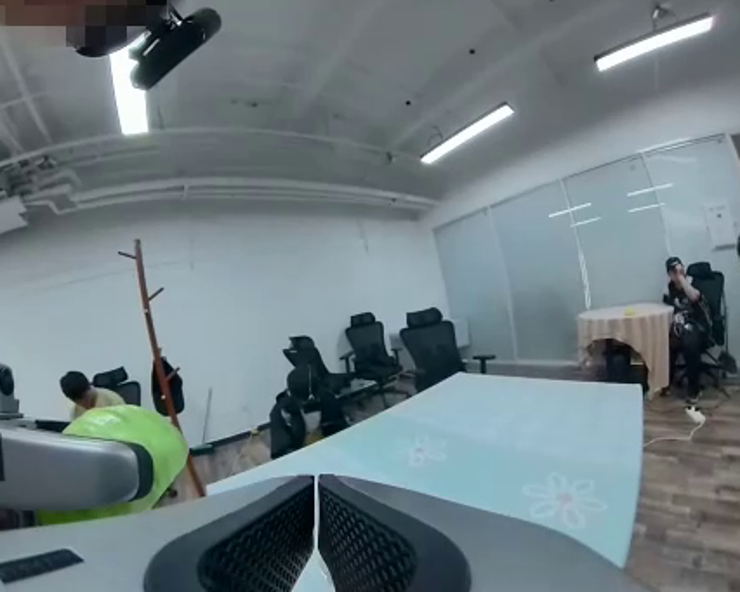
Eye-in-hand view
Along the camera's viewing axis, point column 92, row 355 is 1.57m out.
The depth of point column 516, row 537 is 0.07m.
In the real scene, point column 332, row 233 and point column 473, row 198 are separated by 2.10m, point to point.
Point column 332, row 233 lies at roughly 3.38m from the camera.
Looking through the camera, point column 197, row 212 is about 2.42m away.
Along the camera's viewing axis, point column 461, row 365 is 2.13m out.
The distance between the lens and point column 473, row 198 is 3.77m.
